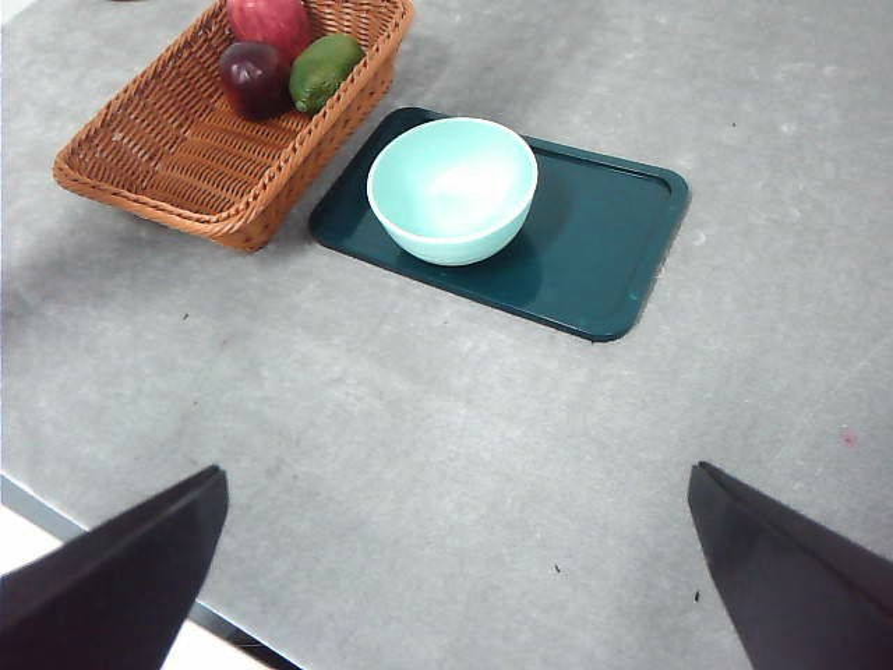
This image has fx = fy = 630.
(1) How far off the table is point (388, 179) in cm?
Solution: Approximately 4.8 cm.
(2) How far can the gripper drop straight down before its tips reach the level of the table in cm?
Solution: Approximately 25.2 cm.
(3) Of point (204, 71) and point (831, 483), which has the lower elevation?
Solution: Point (831, 483).
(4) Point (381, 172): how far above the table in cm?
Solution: Approximately 5.4 cm.
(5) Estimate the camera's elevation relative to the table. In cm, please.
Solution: Approximately 37.2 cm.
